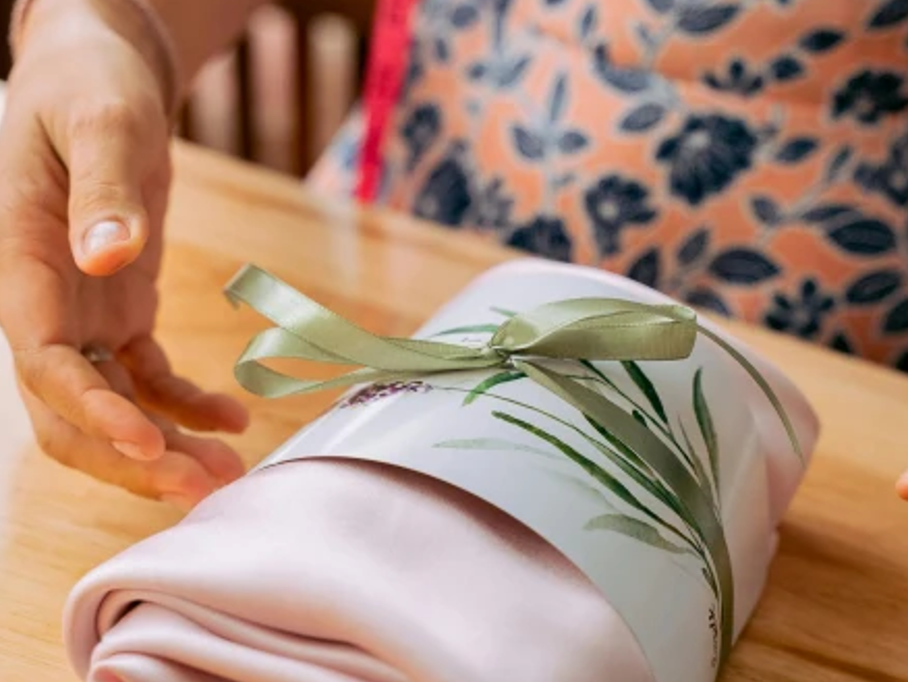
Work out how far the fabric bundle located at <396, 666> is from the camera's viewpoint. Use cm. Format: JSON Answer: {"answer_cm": 66.5}
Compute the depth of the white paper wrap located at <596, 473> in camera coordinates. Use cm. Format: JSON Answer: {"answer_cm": 71.6}
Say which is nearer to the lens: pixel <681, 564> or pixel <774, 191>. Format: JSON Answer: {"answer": "pixel <681, 564>"}
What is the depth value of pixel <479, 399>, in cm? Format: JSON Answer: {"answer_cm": 73.1}
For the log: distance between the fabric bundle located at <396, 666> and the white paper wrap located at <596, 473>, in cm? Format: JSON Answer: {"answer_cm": 8.9}
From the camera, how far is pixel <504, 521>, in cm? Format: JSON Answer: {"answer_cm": 70.4}
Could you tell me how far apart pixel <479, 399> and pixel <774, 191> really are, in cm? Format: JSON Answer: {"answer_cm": 34.6}
